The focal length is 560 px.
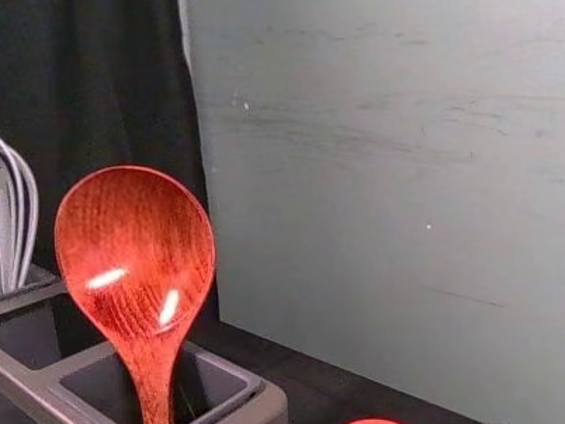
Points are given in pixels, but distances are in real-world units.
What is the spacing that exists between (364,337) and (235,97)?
1.412 feet

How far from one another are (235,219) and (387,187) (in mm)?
315

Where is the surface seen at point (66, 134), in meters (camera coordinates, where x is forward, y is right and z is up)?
(0.887, -0.330, 0.119)

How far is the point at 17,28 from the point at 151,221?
2.332 ft

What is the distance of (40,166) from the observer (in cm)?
87.7

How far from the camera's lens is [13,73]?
822 mm

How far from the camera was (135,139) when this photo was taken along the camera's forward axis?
36.82 inches

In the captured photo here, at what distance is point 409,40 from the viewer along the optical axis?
26.92 inches

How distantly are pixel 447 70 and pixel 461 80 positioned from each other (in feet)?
0.071

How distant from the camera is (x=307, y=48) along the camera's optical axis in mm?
785

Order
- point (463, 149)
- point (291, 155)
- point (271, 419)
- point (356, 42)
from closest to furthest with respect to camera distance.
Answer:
point (271, 419), point (463, 149), point (356, 42), point (291, 155)

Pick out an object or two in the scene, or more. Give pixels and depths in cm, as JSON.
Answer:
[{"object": "wooden spoon", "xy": [138, 253], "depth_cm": 23.1}, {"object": "utensil holder", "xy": [17, 371], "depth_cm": 21.6}, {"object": "dark curtain", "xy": [37, 16], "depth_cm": 82.1}]

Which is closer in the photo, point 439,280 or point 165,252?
point 165,252

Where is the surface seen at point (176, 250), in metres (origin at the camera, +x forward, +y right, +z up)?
(0.229, -0.043, -0.016)

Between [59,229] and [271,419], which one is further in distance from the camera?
[59,229]

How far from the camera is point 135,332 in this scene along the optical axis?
0.721 feet

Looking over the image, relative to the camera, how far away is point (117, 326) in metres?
0.221

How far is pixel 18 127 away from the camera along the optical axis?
84.6cm
